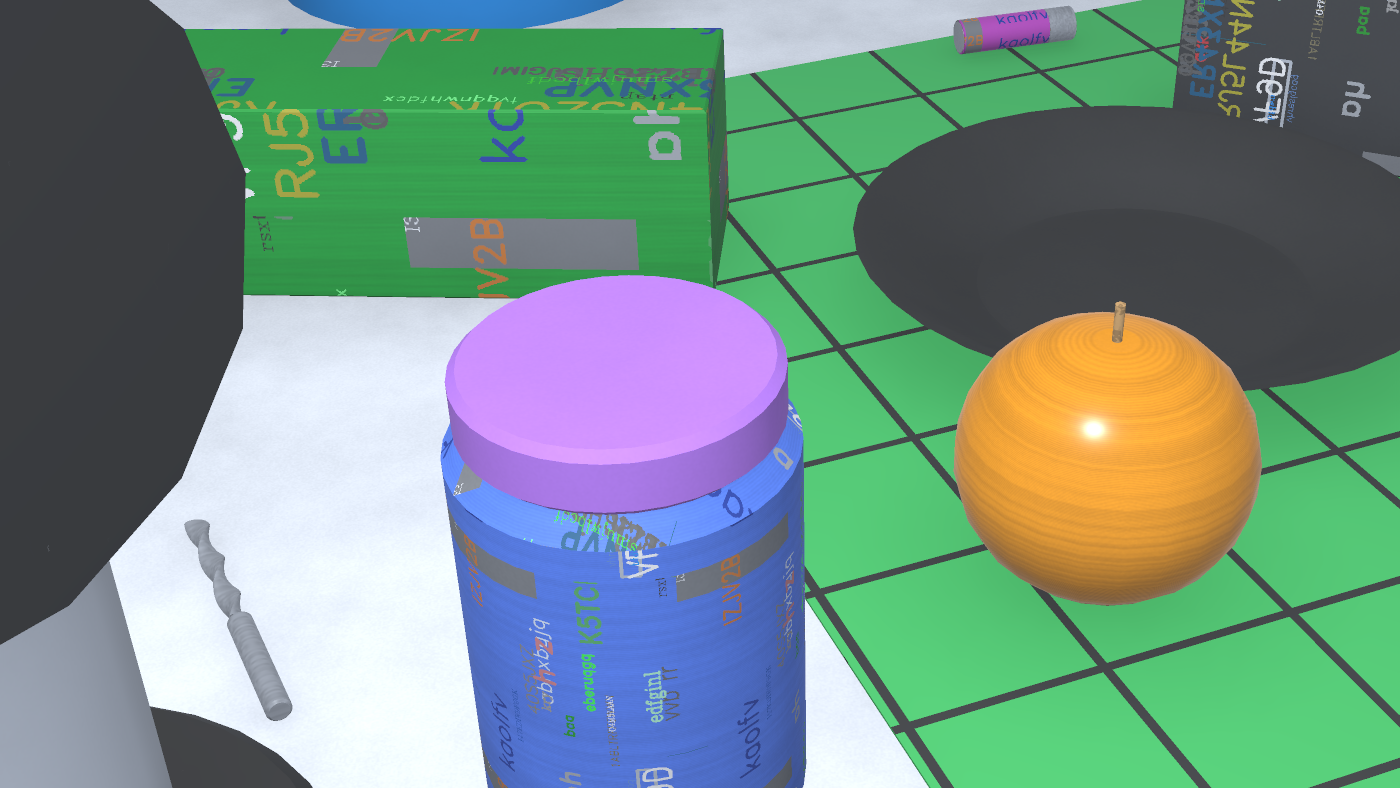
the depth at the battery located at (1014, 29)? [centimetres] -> Its depth is about 76.1 centimetres.
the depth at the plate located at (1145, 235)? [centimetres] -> Its depth is about 62.3 centimetres.
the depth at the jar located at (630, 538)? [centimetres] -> Its depth is about 34.1 centimetres.
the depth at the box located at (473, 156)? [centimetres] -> Its depth is about 58.3 centimetres.
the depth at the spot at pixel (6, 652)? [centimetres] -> Its depth is about 28.0 centimetres.
